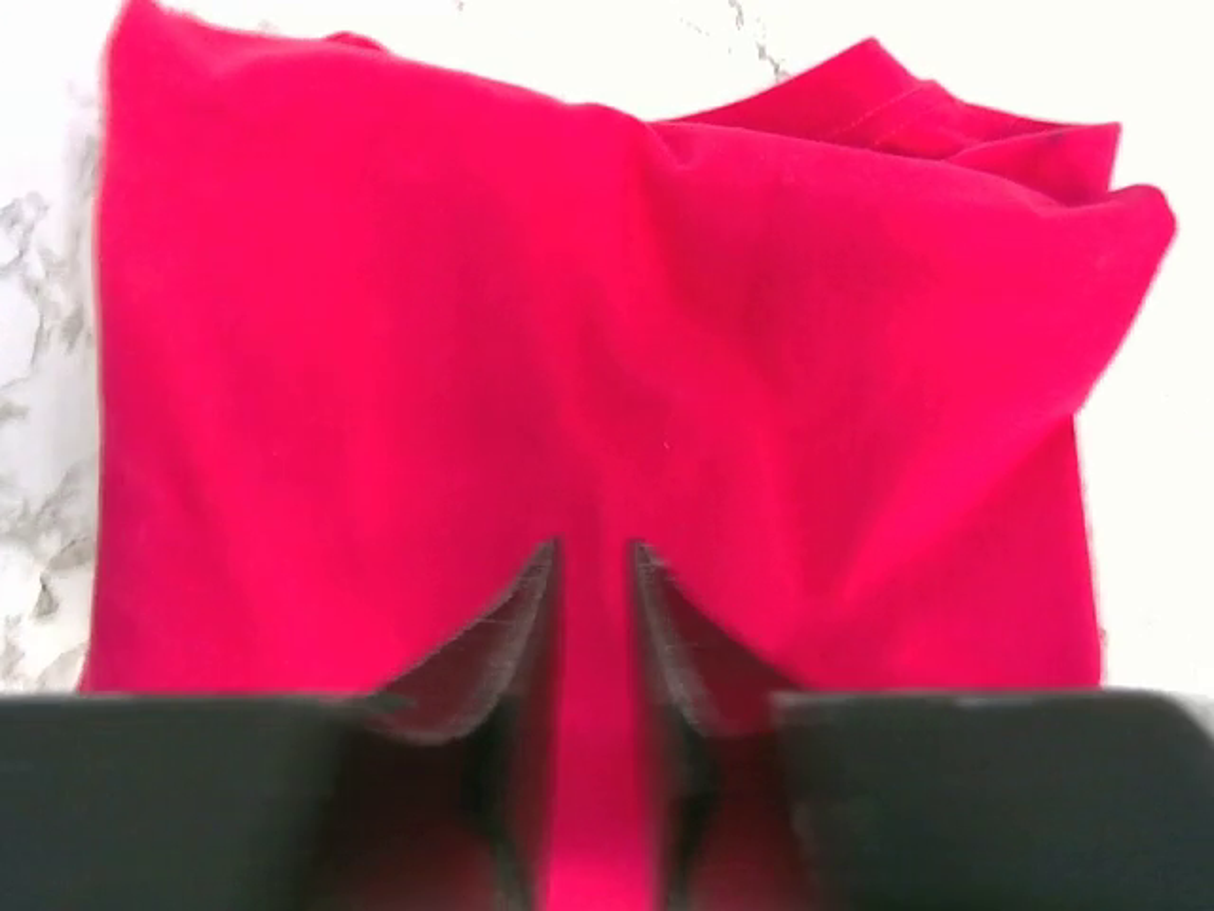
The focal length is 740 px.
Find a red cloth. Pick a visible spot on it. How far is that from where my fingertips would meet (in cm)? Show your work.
Where the fingertips would meet: at (593, 560), depth ≈ 14.9 cm
Red cloth: at (437, 321), depth ≈ 17.0 cm
Forward = object depth − fingertip depth = 17.0 − 14.9 = 2.1 cm
Right of the fingertips ≈ -3.6 cm
Down from the fingertips ≈ -5.2 cm
Distance = √(forward² + right² + down²) = √(2.1² + (-3.6)² + (-5.2)²) = 6.7 cm
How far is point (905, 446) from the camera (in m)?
0.186
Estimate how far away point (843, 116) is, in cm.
19.9
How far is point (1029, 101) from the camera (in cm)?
21.7
